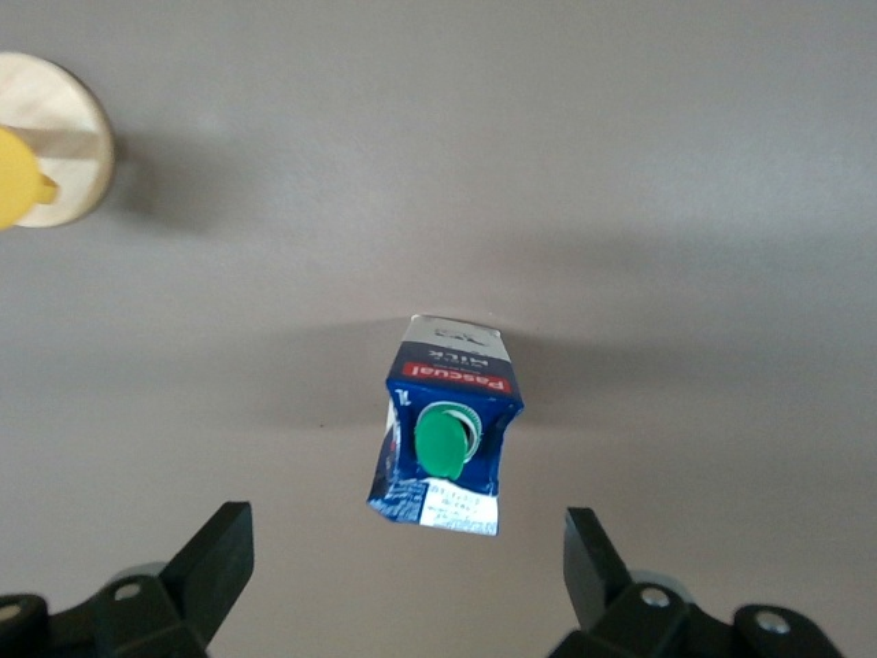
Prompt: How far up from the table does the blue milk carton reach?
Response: roughly 20.7cm

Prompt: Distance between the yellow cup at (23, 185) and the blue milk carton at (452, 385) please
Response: roughly 28.0cm

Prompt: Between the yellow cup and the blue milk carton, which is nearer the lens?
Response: the blue milk carton

